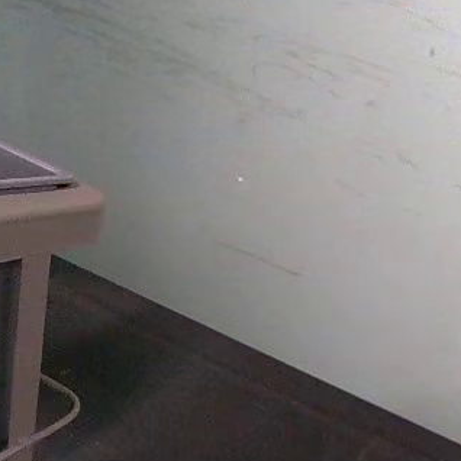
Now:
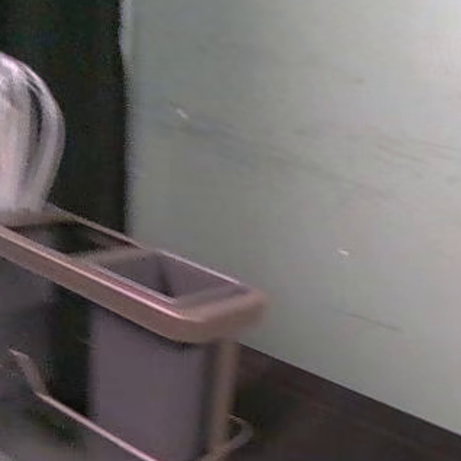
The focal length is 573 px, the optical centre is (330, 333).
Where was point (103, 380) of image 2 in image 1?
out of view
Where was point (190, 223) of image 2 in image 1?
[53, 127]
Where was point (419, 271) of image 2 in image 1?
[326, 208]
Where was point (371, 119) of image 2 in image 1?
[283, 18]
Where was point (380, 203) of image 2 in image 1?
[287, 123]
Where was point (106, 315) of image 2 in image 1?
out of view
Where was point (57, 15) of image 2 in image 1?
out of view
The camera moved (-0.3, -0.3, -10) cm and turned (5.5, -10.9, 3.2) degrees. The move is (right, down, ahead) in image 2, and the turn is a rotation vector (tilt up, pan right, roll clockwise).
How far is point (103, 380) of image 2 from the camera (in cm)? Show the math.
Same point in image 1: out of view, so can't triangulate
Depth ≈ 29.5 cm
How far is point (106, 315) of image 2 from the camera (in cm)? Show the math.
Same point in image 1: out of view, so can't triangulate
Depth ≈ 27.9 cm
